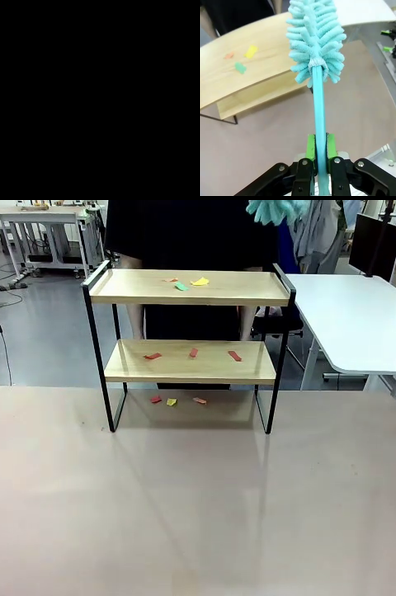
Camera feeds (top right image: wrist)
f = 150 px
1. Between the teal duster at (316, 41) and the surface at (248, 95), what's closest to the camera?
The nearer one is the teal duster at (316, 41).
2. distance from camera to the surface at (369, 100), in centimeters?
70.8 centimeters from the camera.
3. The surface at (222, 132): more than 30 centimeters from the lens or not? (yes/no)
Yes.
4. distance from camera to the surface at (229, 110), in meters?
It's 0.522 meters away.
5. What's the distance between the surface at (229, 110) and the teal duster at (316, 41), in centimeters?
roughly 48.7 centimeters
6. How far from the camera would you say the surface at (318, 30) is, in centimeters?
I'd estimate 14.0 centimeters.
